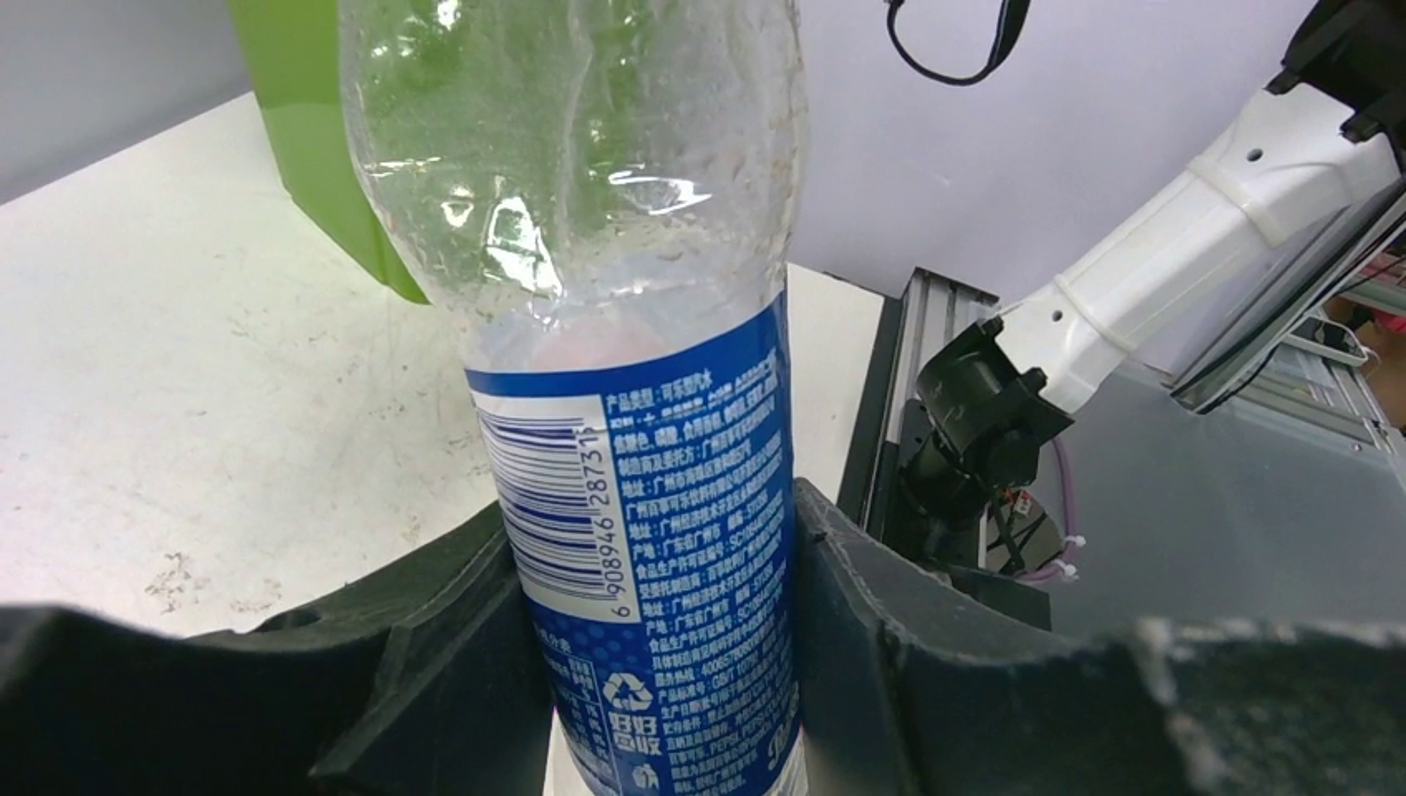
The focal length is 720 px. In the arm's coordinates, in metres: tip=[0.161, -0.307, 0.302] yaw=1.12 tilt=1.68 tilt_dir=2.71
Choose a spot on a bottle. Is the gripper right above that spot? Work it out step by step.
Bottle: at (572, 128)
Going straight down, the gripper lands at: (674, 488)
Gap right in the image: about -0.027 m
Gap up in the image: about -0.016 m (as if seen from straight overhead; perspective puts the point's pixel above the landing spot)
Image right, in the arm's axes = (cos(yaw), sin(yaw)) = (cos(1.12), sin(1.12)) = (0.436, 0.900)
Image up, in the arm's axes = (-sin(yaw), cos(yaw)) = (-0.900, 0.436)
Move = gap right * image right + gap up * image up = -0.027 * (0.436, 0.900) + (-0.016) * (-0.900, 0.436) = (0.003, -0.031) m
New position = tip + move = (0.161, -0.307) + (0.003, -0.031) = (0.164, -0.338) m
Distance to move = sqrt(0.003^2 + (-0.031)^2) = 0.031 m
Lined up (within 0.02 m)? 0.031 >= 0.02, so no
